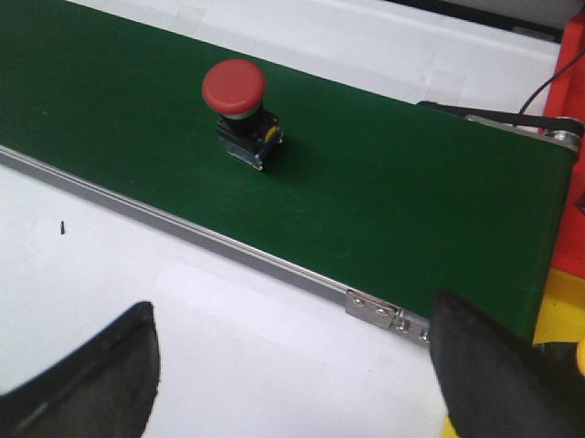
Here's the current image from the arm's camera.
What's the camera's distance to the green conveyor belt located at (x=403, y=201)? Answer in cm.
Roughly 30.4 centimetres.
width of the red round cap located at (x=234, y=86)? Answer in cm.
3.5 centimetres, roughly.
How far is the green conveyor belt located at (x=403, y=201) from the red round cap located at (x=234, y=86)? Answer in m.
About 0.135 metres apart.
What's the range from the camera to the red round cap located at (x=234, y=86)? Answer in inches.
I'd say 10.0 inches.
